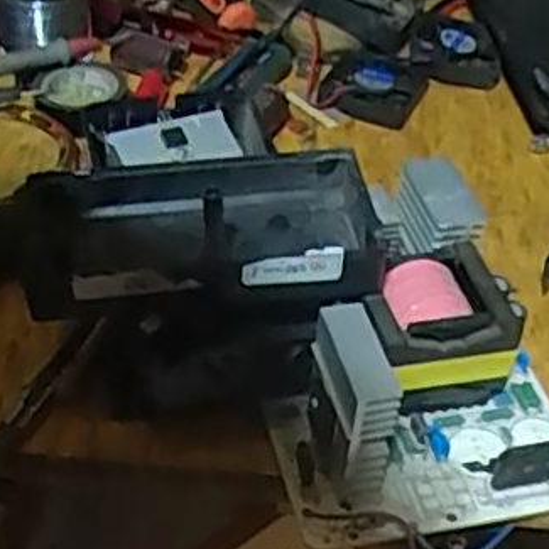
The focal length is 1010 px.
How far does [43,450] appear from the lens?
14.46 inches

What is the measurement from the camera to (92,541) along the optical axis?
928mm

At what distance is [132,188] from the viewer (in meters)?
0.389

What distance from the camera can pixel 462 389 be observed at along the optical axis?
1.250ft

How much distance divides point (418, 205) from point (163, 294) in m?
0.116

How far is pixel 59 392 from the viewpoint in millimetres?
374

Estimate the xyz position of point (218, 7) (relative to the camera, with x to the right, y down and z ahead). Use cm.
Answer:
(-3.1, -14.9, 56.6)

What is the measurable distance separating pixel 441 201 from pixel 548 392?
0.281 ft

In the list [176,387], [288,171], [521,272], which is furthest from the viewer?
[521,272]

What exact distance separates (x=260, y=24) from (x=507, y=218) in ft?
0.619

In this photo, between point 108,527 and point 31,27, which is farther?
point 108,527

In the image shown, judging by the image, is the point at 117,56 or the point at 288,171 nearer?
the point at 288,171

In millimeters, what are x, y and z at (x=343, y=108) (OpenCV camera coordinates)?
(36, -87, 535)

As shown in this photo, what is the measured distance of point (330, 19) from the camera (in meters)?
0.575

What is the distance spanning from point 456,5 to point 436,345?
323mm

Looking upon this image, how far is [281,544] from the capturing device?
55.1 cm

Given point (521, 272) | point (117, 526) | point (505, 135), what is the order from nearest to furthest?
point (521, 272) → point (505, 135) → point (117, 526)

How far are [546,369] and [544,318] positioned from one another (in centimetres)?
3.1

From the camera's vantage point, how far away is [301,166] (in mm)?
397

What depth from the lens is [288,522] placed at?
54.0 centimetres

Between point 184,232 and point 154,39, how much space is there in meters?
0.197

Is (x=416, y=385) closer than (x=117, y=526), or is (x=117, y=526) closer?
(x=416, y=385)

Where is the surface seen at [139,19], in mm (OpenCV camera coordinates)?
(-76, -143, 567)
